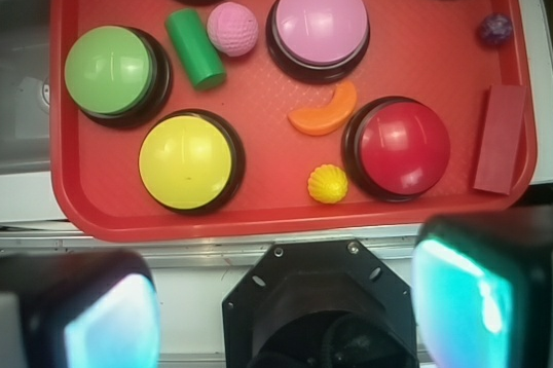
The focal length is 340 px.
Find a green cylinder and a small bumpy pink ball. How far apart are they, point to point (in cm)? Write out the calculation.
Green cylinder: pixel (195, 48), depth: about 26.1 cm
Small bumpy pink ball: pixel (232, 29), depth: about 25.6 cm
Gap in the image plane: about 3.2 cm
Depth gap = 26.1 - 25.6 = 0.5 cm
Distance = sqrt(gap in the image plane^2 + depth gap^2) = sqrt(3.2^2 + 0.5^2) = 3.2 cm
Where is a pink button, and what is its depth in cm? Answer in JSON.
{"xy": [321, 23], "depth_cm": 26.0}
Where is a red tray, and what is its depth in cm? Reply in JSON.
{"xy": [78, 195], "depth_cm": 27.7}
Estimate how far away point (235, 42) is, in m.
0.261
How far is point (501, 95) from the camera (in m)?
0.279
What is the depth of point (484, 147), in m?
0.280
